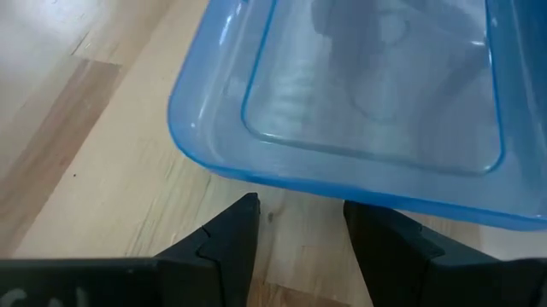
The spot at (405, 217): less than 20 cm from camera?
Yep.

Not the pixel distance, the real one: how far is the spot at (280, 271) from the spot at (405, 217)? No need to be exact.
Around 5 cm.

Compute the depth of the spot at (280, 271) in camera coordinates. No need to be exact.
Around 11 cm.

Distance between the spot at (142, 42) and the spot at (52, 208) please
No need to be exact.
Around 10 cm.

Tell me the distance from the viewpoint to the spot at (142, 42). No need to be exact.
Around 16 cm.

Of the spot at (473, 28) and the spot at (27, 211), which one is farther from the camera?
The spot at (473, 28).

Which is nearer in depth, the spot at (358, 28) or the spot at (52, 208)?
The spot at (52, 208).

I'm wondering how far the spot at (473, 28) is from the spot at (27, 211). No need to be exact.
Around 24 cm.

